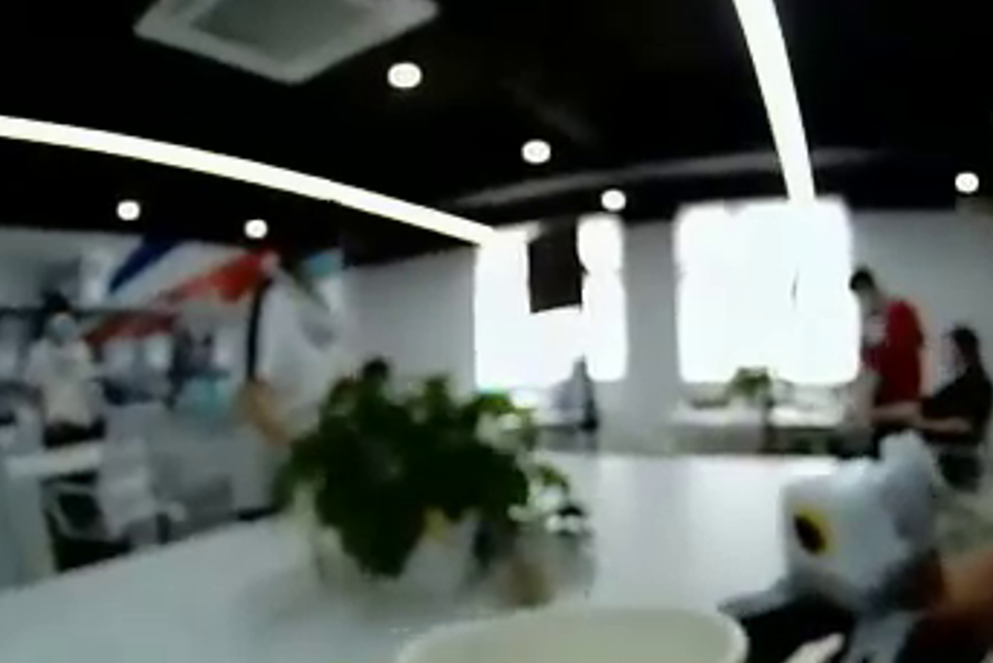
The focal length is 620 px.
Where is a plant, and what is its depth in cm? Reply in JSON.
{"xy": [392, 464], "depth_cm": 70.6}
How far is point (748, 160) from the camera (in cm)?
425.2
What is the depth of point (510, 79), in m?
3.413
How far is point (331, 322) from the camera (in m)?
1.609
